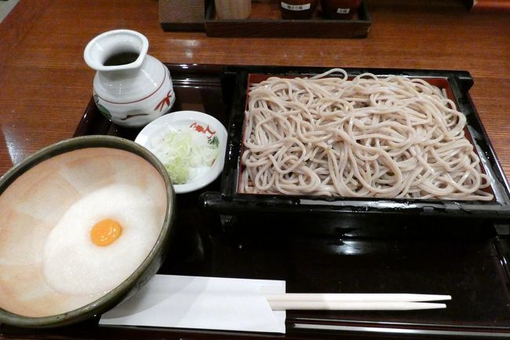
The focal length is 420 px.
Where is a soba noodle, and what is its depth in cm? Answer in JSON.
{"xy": [357, 140], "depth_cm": 36.6}
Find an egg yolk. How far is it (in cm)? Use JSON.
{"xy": [105, 232], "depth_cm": 32.0}
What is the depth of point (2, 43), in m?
0.546
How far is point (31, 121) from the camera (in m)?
0.455
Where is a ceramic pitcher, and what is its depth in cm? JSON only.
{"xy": [128, 78], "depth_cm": 37.6}
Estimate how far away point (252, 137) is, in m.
0.384
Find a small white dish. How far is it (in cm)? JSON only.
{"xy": [200, 127], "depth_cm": 40.6}
